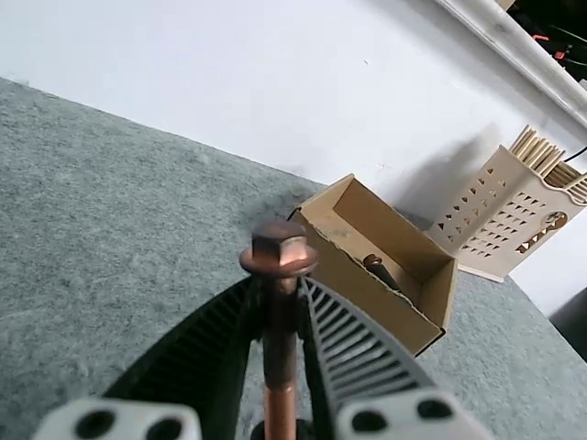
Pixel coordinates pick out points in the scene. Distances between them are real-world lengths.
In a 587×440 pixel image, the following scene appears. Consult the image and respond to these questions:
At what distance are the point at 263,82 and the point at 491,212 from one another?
0.314m

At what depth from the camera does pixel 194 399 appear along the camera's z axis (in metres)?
0.082

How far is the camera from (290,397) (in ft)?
0.427

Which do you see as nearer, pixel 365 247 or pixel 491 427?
pixel 491 427

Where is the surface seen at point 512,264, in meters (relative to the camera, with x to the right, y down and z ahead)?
(0.306, 0.063, 0.582)

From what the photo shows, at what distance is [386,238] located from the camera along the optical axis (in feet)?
1.533

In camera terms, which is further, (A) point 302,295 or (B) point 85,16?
(B) point 85,16

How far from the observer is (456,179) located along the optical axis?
1.986 ft

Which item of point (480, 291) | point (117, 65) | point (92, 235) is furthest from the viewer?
point (480, 291)

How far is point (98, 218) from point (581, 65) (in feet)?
1.860

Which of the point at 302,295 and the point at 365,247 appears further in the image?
the point at 365,247

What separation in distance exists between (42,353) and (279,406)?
5.19 inches

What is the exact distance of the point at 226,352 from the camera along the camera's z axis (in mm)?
97

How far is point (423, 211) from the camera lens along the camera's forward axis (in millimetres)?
633

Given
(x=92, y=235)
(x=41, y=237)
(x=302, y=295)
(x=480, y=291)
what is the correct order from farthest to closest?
(x=480, y=291) > (x=92, y=235) > (x=41, y=237) > (x=302, y=295)

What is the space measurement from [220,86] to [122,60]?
89 mm

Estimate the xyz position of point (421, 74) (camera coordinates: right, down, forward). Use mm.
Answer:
(144, -163, 468)

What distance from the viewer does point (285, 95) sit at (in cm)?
43.3

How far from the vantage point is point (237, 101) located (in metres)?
0.420

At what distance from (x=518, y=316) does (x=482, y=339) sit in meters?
0.131

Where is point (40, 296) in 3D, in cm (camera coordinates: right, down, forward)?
(-13.1, 4.0, 21.6)

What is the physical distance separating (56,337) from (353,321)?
0.167 meters

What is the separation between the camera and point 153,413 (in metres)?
0.075
